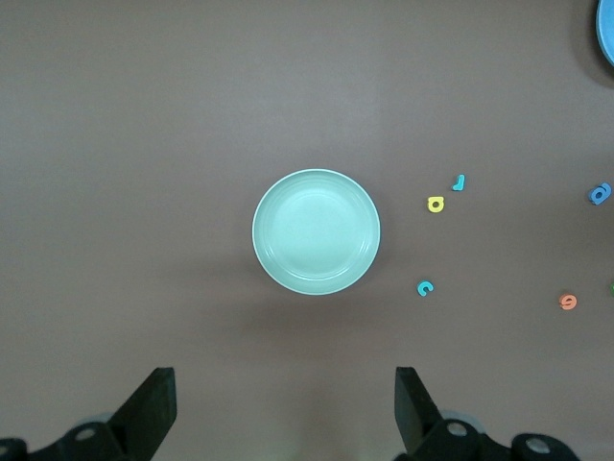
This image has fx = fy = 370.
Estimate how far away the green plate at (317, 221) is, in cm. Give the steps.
Actual span ≈ 19.6 cm
Opposite edges: (252, 231), (379, 231)
Span in the image = 379 - 252 = 127 px
Distance from the camera = focal length × actual span / span in the image = 370 × 19.6 / 127 = 57.1 cm
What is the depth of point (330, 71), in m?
0.559
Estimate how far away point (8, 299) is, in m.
0.612
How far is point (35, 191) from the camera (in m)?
0.583
